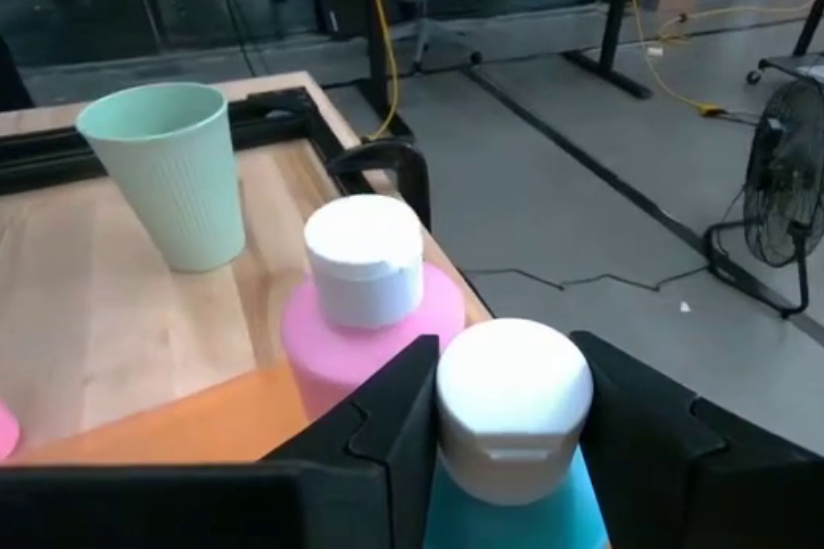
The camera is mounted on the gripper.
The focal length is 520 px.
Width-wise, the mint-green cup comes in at 73 mm.
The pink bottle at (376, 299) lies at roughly 123 mm from the camera.
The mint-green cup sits 299 mm from the camera.
